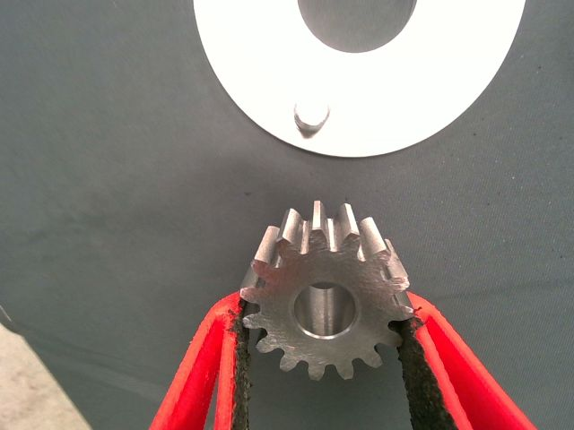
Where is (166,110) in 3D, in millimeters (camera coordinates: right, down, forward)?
(-58, -52, 162)

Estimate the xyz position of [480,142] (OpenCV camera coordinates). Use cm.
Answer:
(8.8, -3.6, 15.9)

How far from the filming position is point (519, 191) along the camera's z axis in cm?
16.3

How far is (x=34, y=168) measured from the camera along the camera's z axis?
0.560ft

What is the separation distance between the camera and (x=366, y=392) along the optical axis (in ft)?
0.613

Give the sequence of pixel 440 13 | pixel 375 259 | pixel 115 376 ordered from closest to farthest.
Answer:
pixel 375 259 < pixel 440 13 < pixel 115 376

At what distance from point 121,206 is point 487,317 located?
0.639ft

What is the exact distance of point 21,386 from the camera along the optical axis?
19.6cm

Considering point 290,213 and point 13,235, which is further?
point 13,235

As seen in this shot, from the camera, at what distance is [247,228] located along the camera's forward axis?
0.172m

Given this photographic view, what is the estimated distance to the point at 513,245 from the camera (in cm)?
16.9

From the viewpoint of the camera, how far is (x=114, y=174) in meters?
0.169

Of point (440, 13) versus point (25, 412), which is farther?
point (25, 412)

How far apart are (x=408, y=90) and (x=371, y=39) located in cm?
2.8

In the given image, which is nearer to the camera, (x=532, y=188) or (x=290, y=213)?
(x=290, y=213)

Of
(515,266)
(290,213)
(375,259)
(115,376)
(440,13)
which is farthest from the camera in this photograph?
(115,376)

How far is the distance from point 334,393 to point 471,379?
137mm

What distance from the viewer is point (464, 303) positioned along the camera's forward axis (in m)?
0.175

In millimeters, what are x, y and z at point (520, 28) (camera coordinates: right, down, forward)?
(99, -83, 147)

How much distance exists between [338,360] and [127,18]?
0.168 metres

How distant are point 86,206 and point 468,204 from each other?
0.189 m

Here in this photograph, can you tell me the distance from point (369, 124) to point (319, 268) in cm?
9.7

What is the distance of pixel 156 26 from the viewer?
155mm
